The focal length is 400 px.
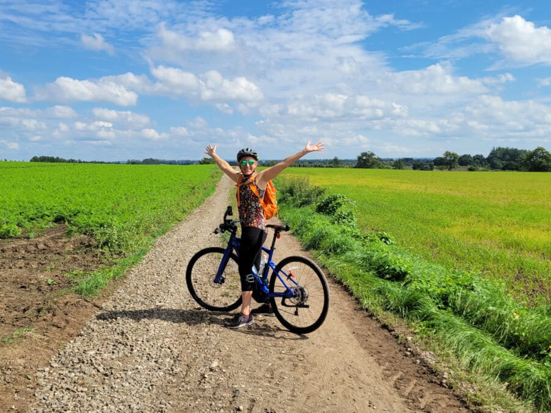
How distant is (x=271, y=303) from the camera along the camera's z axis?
5.90m

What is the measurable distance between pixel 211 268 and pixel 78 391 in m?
2.79

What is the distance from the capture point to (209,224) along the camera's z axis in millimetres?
15358

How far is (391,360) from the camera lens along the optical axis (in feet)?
16.5

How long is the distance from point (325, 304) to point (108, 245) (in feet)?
23.6

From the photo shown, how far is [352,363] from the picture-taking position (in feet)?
16.0

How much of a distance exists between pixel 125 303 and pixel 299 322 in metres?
2.99

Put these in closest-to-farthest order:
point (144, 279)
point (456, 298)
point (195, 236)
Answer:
point (456, 298) < point (144, 279) < point (195, 236)

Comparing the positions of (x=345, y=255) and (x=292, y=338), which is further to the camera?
(x=345, y=255)

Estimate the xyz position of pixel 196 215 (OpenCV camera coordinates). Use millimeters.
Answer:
(-3683, 401, 18376)

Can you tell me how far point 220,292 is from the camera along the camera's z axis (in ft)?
22.8

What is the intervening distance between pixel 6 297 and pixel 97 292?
143 centimetres

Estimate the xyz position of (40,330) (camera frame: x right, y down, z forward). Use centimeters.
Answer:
(-320, 168, 532)

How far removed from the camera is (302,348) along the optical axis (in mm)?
5218

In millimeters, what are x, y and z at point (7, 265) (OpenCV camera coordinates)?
(-5914, 1309, 8570)

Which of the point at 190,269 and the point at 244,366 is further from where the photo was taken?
the point at 190,269

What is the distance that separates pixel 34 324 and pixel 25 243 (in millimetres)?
6331

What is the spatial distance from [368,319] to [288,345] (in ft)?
5.36

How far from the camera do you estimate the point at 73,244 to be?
10.6 metres

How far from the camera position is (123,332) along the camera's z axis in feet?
18.0

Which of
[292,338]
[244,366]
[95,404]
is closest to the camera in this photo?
[95,404]

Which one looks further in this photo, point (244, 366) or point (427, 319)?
point (427, 319)

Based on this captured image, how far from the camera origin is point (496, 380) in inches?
177
